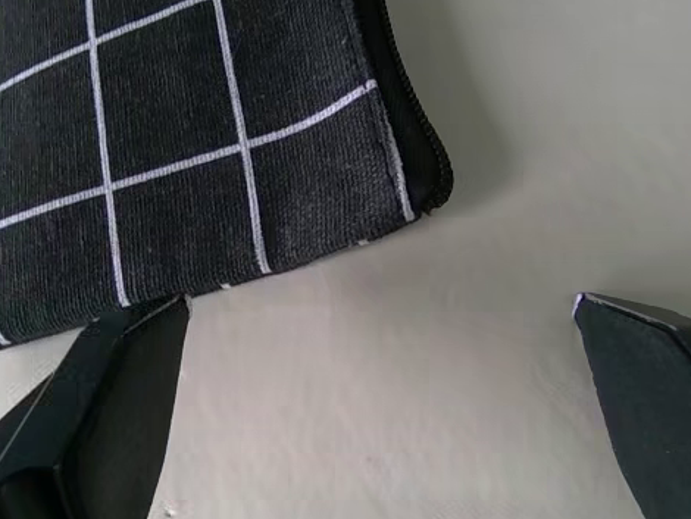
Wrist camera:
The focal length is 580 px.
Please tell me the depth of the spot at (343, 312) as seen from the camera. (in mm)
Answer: 129 millimeters.
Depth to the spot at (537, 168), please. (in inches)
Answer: 4.8 inches.
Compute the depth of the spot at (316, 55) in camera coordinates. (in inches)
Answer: 5.0 inches.
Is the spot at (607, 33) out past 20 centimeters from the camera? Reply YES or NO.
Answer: NO.
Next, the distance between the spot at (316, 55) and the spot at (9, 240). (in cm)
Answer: 8.7 centimeters.
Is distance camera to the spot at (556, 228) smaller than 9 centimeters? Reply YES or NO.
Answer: NO.
